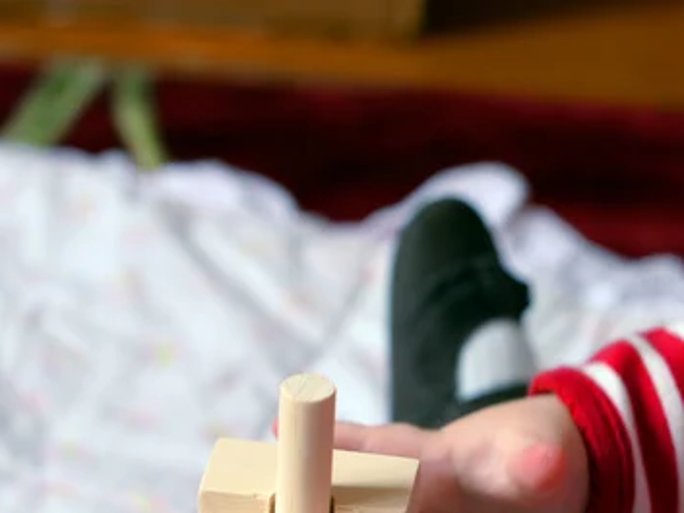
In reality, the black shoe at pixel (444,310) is 48 millimetres wide.
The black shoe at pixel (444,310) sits 916 millimetres from the camera.
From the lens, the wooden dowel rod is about 583 millimetres away.
